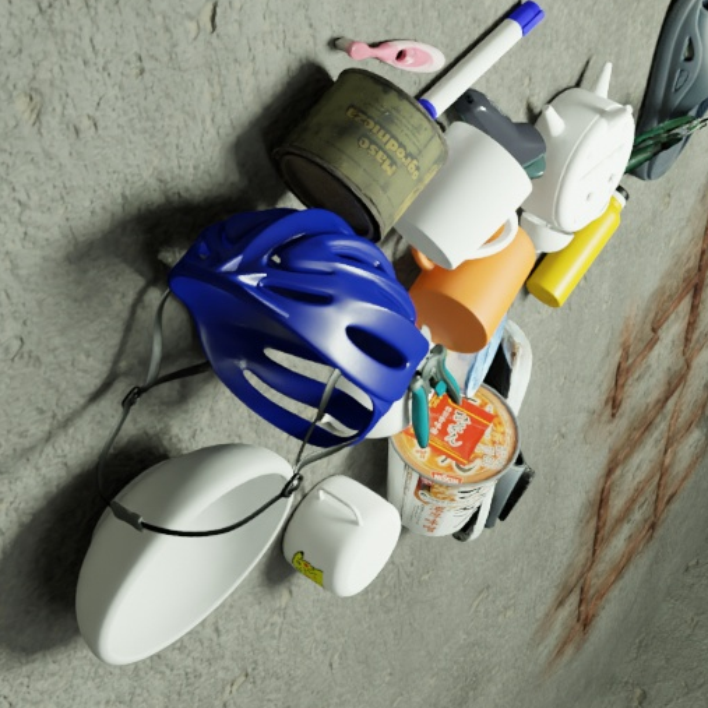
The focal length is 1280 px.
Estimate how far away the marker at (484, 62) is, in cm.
97.8
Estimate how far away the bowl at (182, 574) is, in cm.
87.1
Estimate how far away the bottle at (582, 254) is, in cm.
132.4
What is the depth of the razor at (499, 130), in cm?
104.4
